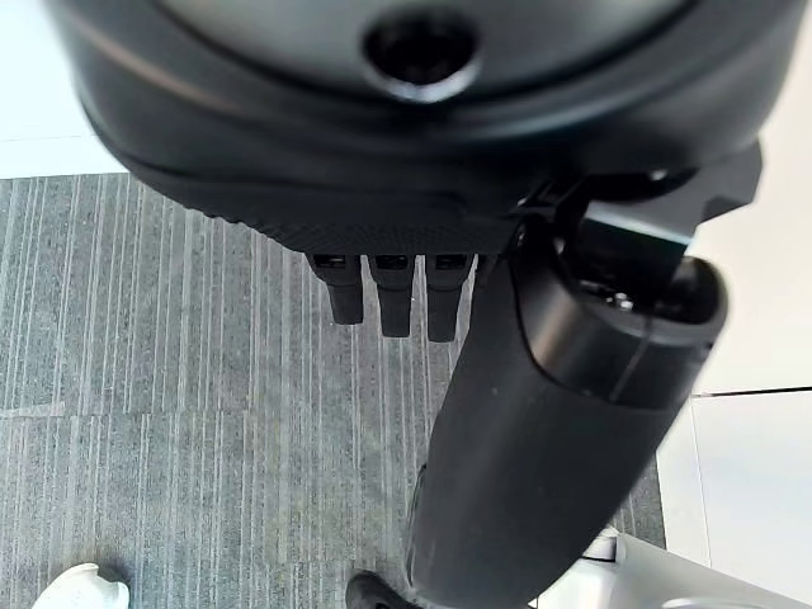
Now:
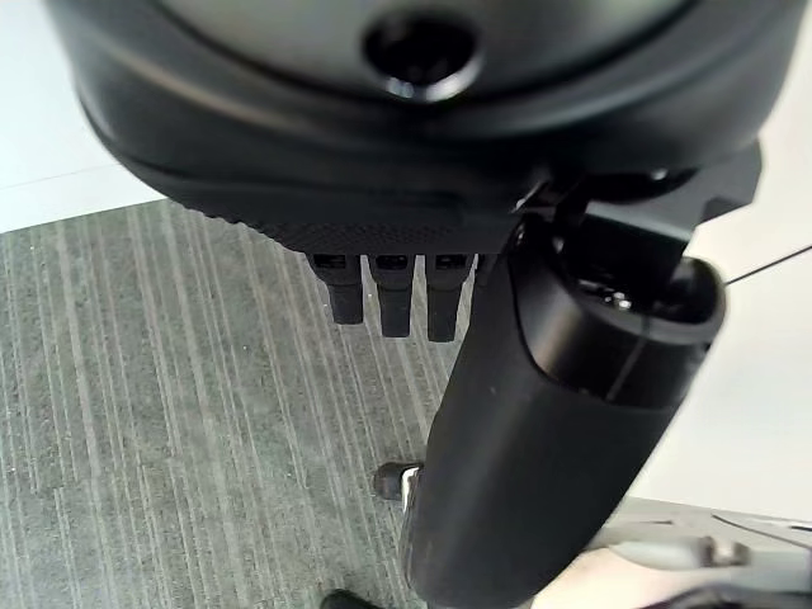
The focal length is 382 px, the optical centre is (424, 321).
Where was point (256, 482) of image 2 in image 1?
[316, 452]
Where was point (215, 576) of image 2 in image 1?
[262, 528]
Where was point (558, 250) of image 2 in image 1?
on the gripper
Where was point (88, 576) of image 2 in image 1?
[154, 498]
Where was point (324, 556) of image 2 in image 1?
[362, 537]
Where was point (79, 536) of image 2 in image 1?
[154, 460]
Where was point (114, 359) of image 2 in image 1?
[216, 309]
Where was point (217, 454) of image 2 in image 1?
[287, 417]
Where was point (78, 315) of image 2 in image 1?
[193, 262]
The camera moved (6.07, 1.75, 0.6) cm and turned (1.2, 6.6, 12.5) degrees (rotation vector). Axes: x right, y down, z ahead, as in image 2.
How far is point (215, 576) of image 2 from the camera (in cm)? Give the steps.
In image 1: (262, 528)
Lens distortion: small
With the camera's turn undone = (262, 528) rotated by (-1.2, -6.6, -12.5) degrees = (259, 587)
Shift in x = 259 - 215 = 44 px
Pixels from centre = 259 - 424 = -165 px
Depth = (focal length × move right - pixels from centre × move ahead) / shift = (382 × 6.07 - (-165) × 0.6) / 44 = (2318.74 - (-99)) / 44 = 2417.74 / 44 = 54.9 cm
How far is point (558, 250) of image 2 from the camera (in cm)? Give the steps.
In image 1: it moves with the camera, so can't triangulate
Depth by eye ≈ 5.7 cm
